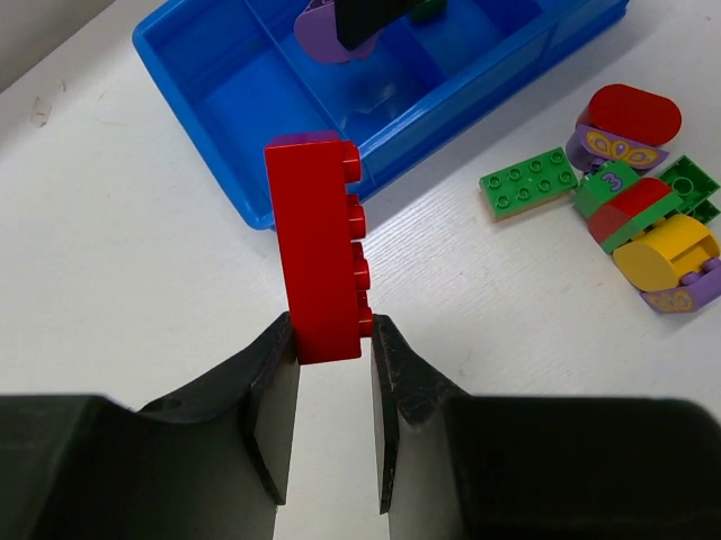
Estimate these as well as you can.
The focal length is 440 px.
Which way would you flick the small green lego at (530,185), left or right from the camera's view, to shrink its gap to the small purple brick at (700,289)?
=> right
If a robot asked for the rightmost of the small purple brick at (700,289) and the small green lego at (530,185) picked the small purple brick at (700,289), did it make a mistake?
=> no
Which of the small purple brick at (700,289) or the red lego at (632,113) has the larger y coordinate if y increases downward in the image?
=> the small purple brick
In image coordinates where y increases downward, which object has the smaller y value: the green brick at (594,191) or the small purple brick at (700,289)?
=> the green brick
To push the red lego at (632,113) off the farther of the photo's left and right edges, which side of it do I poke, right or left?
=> right
